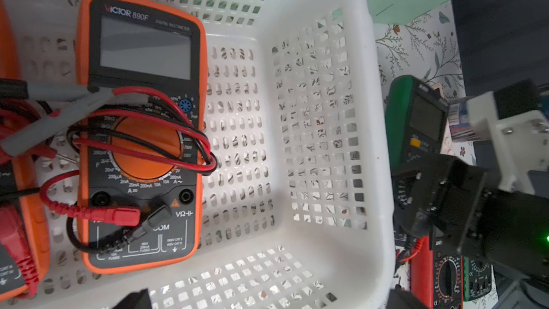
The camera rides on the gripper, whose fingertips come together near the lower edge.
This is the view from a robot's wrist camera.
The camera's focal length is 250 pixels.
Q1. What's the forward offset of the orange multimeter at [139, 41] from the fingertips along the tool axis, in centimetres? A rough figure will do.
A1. Still 12 centimetres.

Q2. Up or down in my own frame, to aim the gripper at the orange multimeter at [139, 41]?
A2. Go up.

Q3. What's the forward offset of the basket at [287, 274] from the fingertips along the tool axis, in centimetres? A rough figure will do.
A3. Still 8 centimetres.

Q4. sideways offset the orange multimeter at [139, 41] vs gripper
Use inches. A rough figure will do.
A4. Looks like 3 inches left.

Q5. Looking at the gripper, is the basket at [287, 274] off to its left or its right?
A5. Hmm, right.

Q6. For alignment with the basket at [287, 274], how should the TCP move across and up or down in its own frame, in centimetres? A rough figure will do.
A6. Move the gripper 2 centimetres right and 8 centimetres down.

